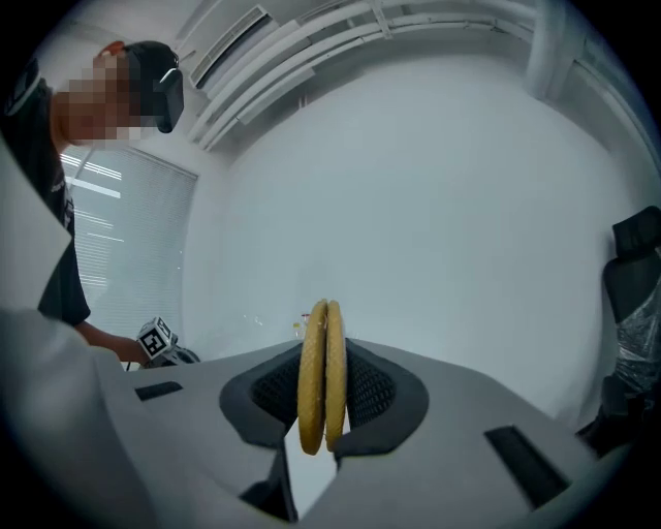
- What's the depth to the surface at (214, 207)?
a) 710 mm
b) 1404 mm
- b)
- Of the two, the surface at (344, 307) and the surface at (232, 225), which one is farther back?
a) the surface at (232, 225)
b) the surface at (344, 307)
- a)
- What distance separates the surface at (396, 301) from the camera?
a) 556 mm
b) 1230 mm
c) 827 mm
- a)
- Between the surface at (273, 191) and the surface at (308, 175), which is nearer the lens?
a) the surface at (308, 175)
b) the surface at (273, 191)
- a)
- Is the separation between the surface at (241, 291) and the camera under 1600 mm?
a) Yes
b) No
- a)
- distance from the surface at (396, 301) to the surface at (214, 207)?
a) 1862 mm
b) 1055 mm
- a)
